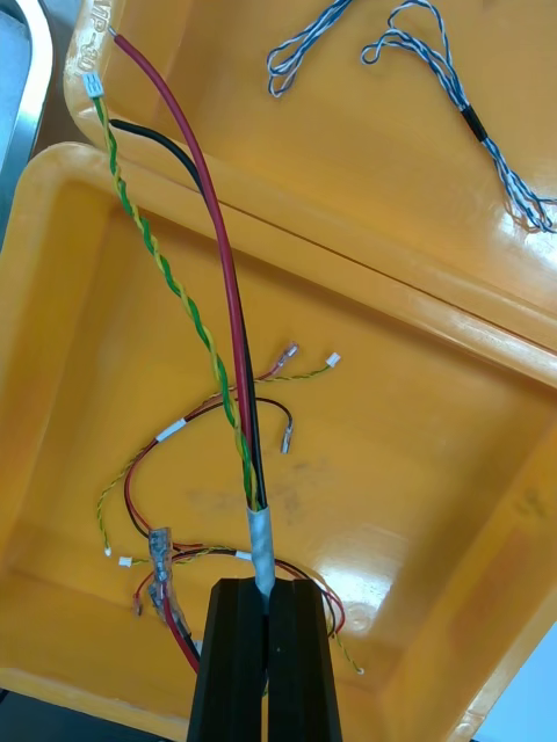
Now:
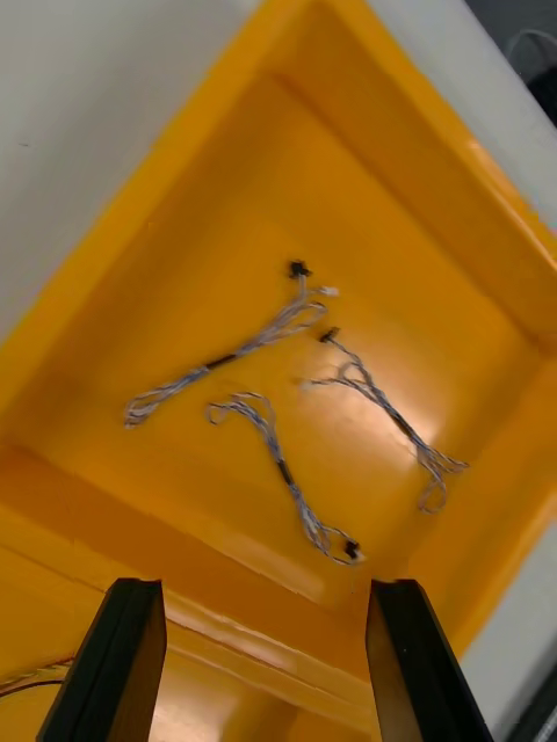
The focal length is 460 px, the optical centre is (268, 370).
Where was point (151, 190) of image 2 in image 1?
out of view
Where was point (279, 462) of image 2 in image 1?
[463, 109]
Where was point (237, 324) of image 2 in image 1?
out of view
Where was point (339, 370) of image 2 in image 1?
out of view
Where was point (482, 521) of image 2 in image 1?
out of view
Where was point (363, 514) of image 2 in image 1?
out of view
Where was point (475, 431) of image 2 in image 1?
out of view
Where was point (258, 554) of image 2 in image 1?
[453, 243]
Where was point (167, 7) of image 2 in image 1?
out of view
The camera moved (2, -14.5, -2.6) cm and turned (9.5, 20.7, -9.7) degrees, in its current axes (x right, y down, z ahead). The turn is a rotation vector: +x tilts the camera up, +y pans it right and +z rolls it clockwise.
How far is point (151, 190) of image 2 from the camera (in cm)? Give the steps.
In image 1: out of view, so can't triangulate
Depth by eye ~ 20.1 cm
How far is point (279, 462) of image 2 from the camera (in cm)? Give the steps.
In image 1: (463, 109)
Lens distortion: small
With the camera's turn undone = (463, 109) rotated by (-9.5, -20.7, 9.7) degrees = (308, 237)
Parallax in y = 237 - 462 = -225 px
Pixels from centre = 237 - 370 = -133 px
Depth = (focal length * move down - pixels from centre * move ahead) / parallax = (460 * (-14.5) - (-133) * (-2.6)) / (-225) = (-6670 - 345.8) / (-225) = -7015.8 / (-225) = 31.2 cm
